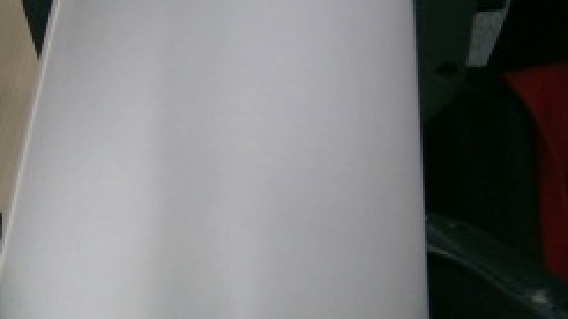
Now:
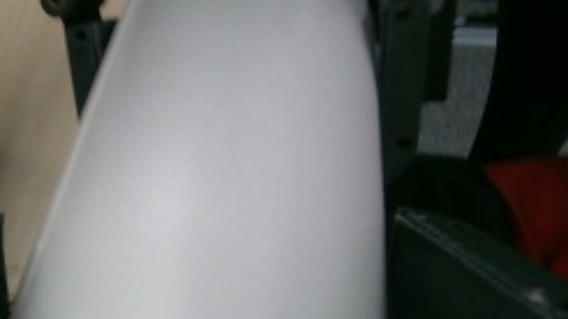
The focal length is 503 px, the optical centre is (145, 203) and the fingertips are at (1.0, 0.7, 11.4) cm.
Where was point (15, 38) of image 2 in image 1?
out of view
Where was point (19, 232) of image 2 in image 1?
out of view
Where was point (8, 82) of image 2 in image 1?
out of view
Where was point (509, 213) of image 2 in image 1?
[532, 126]
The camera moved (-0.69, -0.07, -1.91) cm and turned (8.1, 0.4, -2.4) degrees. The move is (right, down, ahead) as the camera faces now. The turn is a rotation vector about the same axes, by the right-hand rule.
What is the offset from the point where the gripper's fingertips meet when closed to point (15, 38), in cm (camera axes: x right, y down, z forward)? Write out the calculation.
Match in image 1: out of view, so can't triangulate
Estimated depth ≈ 29.7 cm
Right of the camera = (x - centre x) · depth / focal length = (15 - 145) · 29.7 / 503 = -7.7 cm
Down from the camera = (y - centre y) · depth / focal length = (38 - 203) · 29.7 / 503 = -9.7 cm
From the fingertips = (right, down, depth) - fingertips = (-7.7, -9.7, 29.7) - (1.0, 0.7, 11.4) = (-8.7, -10.4, 18.3) cm
Between the fingers? no
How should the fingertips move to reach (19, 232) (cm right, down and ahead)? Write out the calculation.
Match in image 1: out of view, so can't triangulate
Estimated depth ≈ 22.5 cm
Right of the camera = (x - centre x) · depth / focal length = (19 - 145) · 22.5 / 503 = -5.6 cm
Down from the camera = (y - centre y) · depth / focal length = (232 - 203) · 22.5 / 503 = 1.3 cm
From the fingertips = (right, down, depth) - fingertips = (-5.6, 1.3, 22.5) - (1.0, 0.7, 11.4) = (-6.6, 0.6, 11.1) cm
Between the fingers? no
